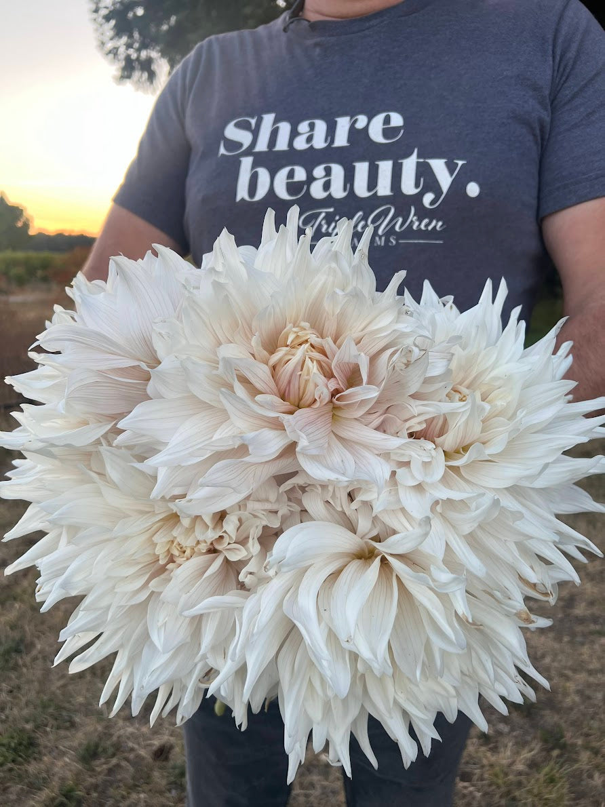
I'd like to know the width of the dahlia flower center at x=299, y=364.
2.2 in

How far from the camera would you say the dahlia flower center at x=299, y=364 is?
22.4 in

